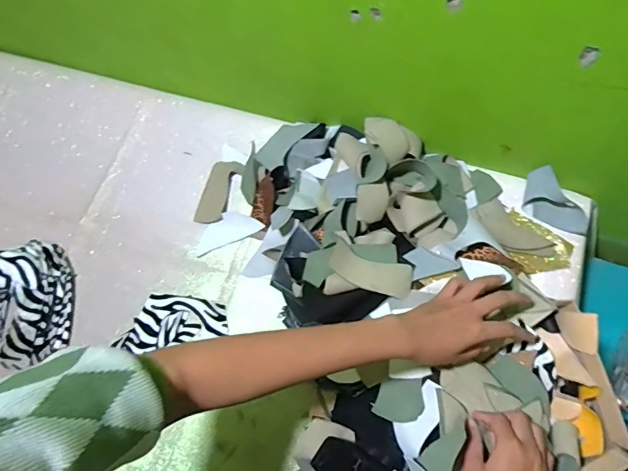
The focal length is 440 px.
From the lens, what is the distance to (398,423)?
20.28 inches

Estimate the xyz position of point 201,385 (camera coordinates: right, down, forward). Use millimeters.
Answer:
(-90, 121, 367)

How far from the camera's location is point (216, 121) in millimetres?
775

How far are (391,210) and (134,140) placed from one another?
473 mm

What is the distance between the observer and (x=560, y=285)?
629 millimetres

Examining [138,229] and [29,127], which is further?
[29,127]

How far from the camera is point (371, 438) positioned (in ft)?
1.659

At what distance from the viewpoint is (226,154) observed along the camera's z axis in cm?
76.5

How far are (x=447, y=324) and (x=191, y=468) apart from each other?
0.413 m

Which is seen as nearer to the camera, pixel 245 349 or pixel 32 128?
pixel 245 349

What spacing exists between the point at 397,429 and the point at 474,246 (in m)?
0.267

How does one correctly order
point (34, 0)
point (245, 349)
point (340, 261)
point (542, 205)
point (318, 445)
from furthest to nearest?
1. point (34, 0)
2. point (542, 205)
3. point (340, 261)
4. point (318, 445)
5. point (245, 349)

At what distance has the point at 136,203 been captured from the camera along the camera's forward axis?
76.9cm

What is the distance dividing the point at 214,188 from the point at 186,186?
0.170ft

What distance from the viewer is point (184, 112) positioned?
2.647ft

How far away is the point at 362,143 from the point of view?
68.4 cm

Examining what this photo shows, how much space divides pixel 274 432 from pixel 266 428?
0.012 metres

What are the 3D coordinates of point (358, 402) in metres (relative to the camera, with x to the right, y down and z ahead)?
(0.056, 0.205, 0.541)

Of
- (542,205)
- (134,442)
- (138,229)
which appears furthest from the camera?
(138,229)

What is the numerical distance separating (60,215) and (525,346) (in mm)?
778

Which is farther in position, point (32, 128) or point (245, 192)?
point (32, 128)

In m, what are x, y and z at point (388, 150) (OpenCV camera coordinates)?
(0.111, -0.126, 0.647)

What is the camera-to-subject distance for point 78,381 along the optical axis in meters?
0.299
